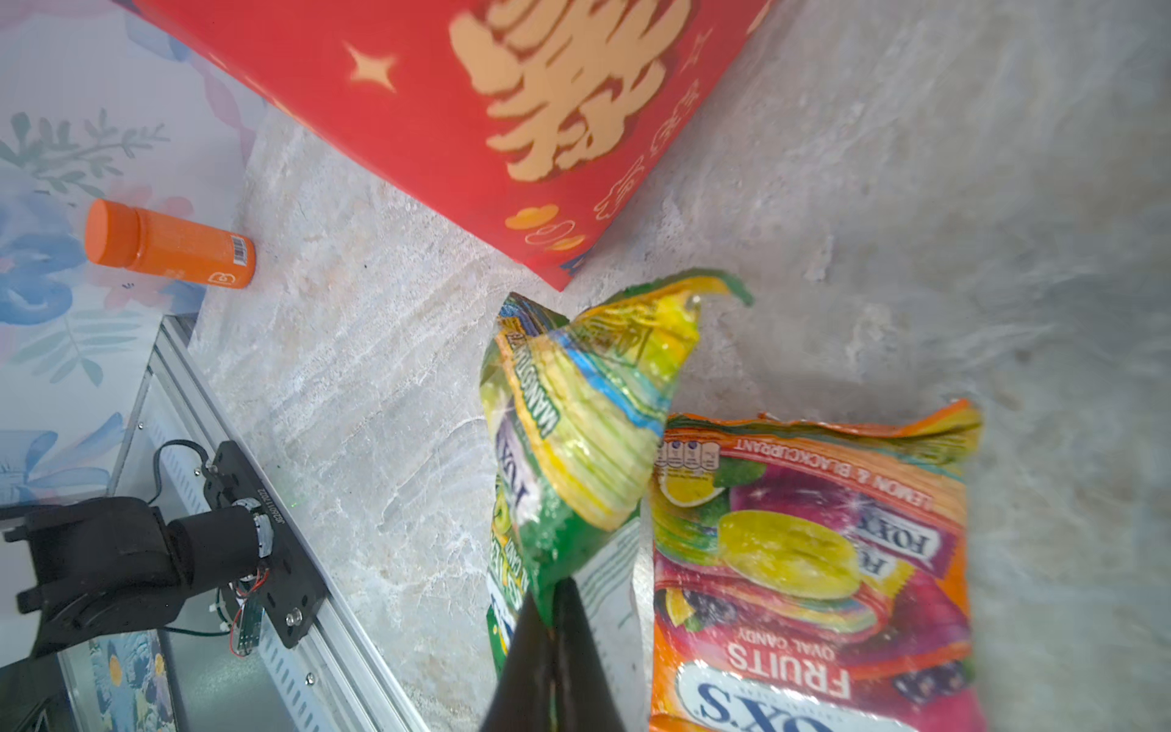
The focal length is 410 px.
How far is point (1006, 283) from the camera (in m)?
0.165
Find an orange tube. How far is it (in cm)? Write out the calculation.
Location: (140, 240)
Opposite edges: (164, 276), (176, 218)
Apparent span = √((176 - 164)² + (276 - 218)²) = 59 px
Real span ≈ 5.0 cm
Distance from the camera = focal length × real span / apparent span = 410 × 5.0 / 59 = 34.7 cm
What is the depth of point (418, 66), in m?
0.084
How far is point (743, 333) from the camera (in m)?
0.209
